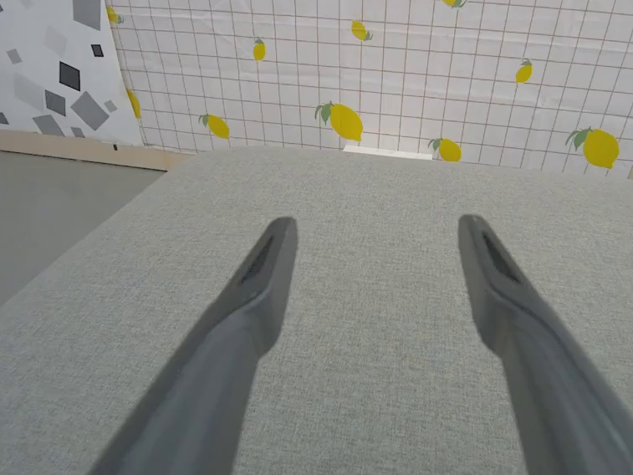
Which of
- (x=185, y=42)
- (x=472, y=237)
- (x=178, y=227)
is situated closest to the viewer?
(x=472, y=237)

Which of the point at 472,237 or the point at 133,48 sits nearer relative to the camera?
the point at 472,237

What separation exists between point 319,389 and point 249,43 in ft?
2.901

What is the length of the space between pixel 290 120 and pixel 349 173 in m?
0.633

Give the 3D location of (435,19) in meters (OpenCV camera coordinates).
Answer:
(0.244, -0.453, 0.784)

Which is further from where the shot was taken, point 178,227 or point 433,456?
point 178,227

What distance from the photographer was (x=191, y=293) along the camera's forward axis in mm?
298

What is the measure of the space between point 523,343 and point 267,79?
0.990 m

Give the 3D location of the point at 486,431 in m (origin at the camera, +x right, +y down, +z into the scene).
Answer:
(0.085, 0.097, 0.203)

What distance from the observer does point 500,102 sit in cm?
84.6

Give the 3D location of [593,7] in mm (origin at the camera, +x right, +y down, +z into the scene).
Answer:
(537, -448, 693)

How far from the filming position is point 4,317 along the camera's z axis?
1.000ft

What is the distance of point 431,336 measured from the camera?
0.247 m

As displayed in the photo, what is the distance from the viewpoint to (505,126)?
34.43 inches

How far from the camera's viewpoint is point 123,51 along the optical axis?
3.337ft

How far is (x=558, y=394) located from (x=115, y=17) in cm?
118.1

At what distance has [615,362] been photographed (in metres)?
0.221

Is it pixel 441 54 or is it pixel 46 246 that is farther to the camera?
pixel 46 246

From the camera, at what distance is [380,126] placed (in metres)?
0.955

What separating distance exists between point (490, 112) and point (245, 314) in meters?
0.931

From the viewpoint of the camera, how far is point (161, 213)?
0.394m

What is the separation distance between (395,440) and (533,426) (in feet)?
0.520

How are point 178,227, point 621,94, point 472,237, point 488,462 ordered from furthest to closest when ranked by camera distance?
point 621,94, point 178,227, point 488,462, point 472,237
